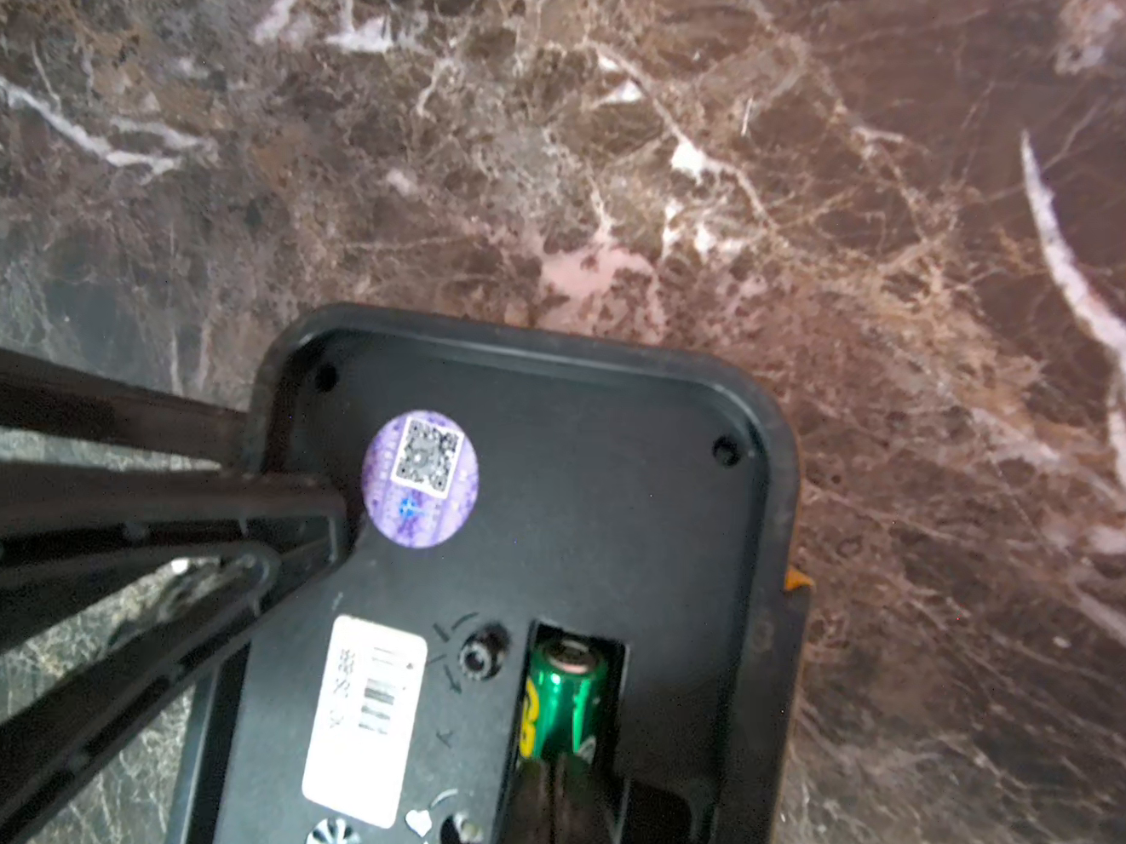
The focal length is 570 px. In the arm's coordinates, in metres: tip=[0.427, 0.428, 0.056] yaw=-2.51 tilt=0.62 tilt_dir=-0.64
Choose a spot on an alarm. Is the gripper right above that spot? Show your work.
Alarm: pixel (577, 479)
Where the gripper would land: (583, 714)
Offset right in the image: about 0.005 m
Offset up in the image: about 0.046 m
Image right, in the arm's axes = (cos(yaw), sin(yaw)) = (cos(-2.51), sin(-2.51)) = (-0.807, -0.590)
Image up, in the arm's axes = (-sin(yaw), cos(yaw)) = (0.590, -0.807)
Move = offset right * image right + offset up * image up = 0.005 * (-0.807, -0.590) + 0.046 * (0.590, -0.807) = (0.023, -0.040) m
Goal = tip + move = (0.427, 0.428) + (0.023, -0.040) = (0.450, 0.388) m
Distance to move = sqrt(0.023^2 + (-0.040)^2) = 0.046 m
Lined up (within 0.02 m)? 0.046 >= 0.02, so no
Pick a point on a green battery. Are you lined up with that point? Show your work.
Green battery: pixel (562, 692)
Where the gripper would land: (583, 714)
Offset right in the image: about 0.003 m
Offset up in the image: about 0.014 m
Image right, in the arm's axes = (cos(yaw), sin(yaw)) = (cos(-2.51), sin(-2.51)) = (-0.807, -0.590)
Image up, in the arm's axes = (-sin(yaw), cos(yaw)) = (0.590, -0.807)
Move = offset right * image right + offset up * image up = 0.003 * (-0.807, -0.590) + 0.014 * (0.590, -0.807) = (0.006, -0.013) m
Goal = tip + move = (0.427, 0.428) + (0.006, -0.013) = (0.433, 0.415) m
Distance to move = sqrt(0.006^2 + (-0.013)^2) = 0.014 m
Lined up (within 0.02 m)? 0.014 < 0.02, so yes
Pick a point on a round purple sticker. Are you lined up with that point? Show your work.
Round purple sticker: pixel (419, 479)
Where the gripper would land: (583, 714)
Offset right in the image: about -0.024 m
Offset up in the image: about 0.046 m
Image right, in the arm's axes = (cos(yaw), sin(yaw)) = (cos(-2.51), sin(-2.51)) = (-0.807, -0.590)
Image up, in the arm's axes = (-sin(yaw), cos(yaw)) = (0.590, -0.807)
Move = offset right * image right + offset up * image up = -0.024 * (-0.807, -0.590) + 0.046 * (0.590, -0.807) = (0.047, -0.023) m
Goal = tip + move = (0.427, 0.428) + (0.047, -0.023) = (0.474, 0.405) m
Distance to move = sqrt(0.047^2 + (-0.023)^2) = 0.052 m
Lined up (within 0.02 m)? 0.052 >= 0.02, so no
